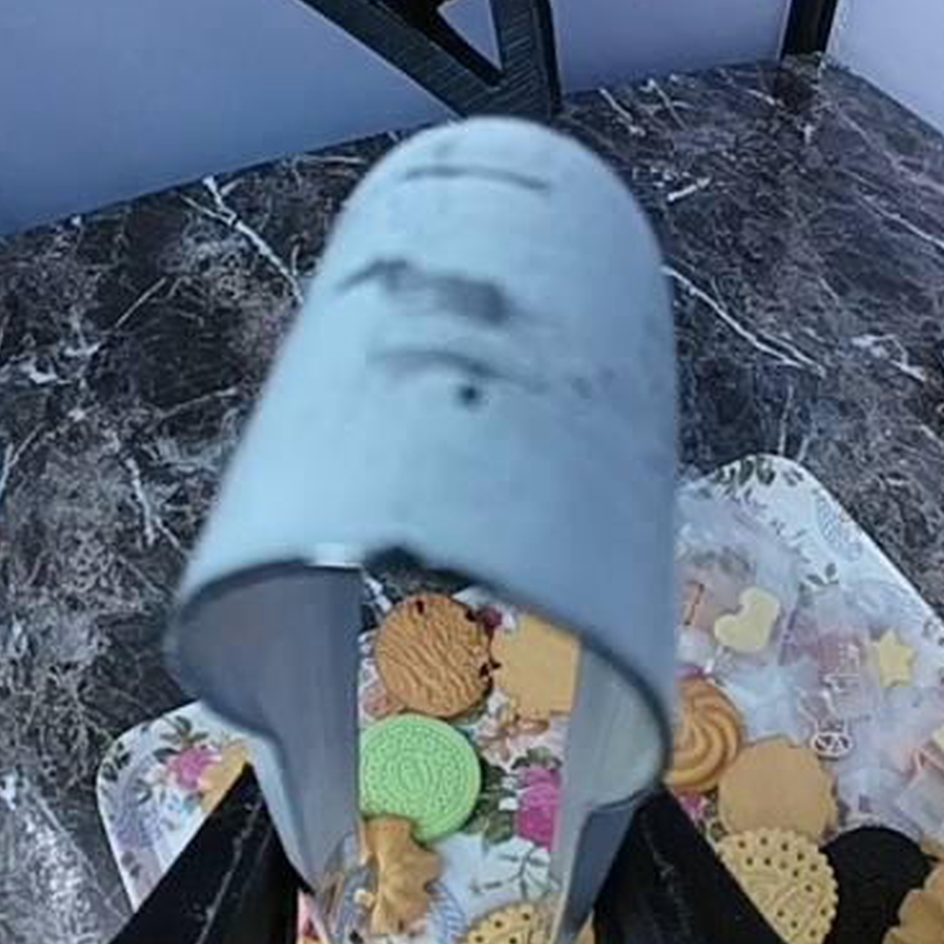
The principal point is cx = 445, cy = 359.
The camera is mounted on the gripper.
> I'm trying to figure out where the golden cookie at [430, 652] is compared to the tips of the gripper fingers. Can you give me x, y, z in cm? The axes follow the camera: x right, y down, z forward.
(-0.5, 4.5, 18.8)
